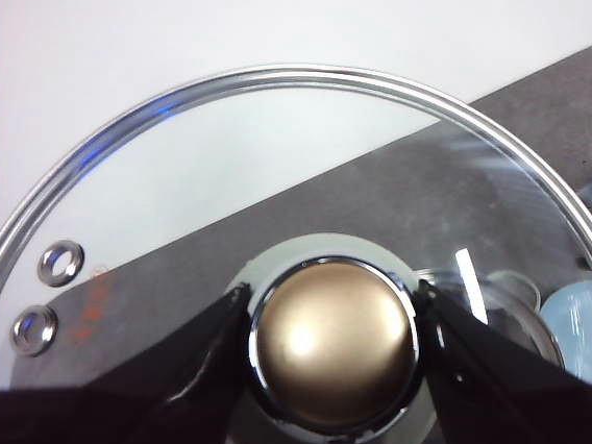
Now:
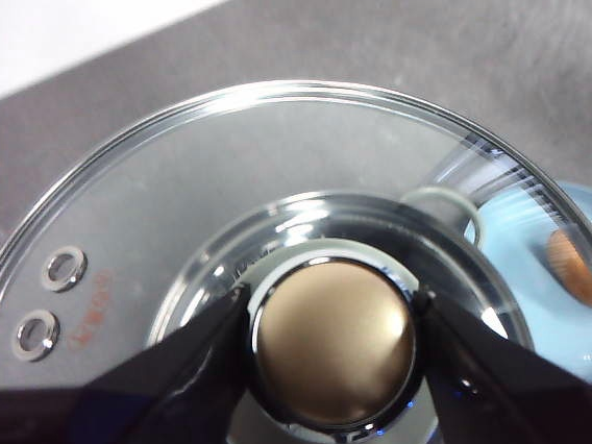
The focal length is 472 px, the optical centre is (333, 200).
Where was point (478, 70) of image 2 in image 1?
hidden
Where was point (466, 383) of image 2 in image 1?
on the gripper
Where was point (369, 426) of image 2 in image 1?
moved
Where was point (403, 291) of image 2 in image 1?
moved
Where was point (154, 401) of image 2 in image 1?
on the gripper
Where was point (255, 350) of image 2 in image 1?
moved
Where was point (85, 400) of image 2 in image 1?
on the gripper
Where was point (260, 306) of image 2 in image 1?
moved
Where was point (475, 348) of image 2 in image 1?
on the gripper
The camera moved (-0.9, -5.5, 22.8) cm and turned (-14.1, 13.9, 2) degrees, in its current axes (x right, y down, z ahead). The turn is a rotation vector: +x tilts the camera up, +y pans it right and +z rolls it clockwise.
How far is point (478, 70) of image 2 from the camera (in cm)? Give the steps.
Match in image 1: hidden, so can't triangulate
Estimated depth ≈ 61.3 cm
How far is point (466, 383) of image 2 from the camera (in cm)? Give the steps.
Match in image 1: it moves with the camera, so can't triangulate
Estimated depth ≈ 9.3 cm
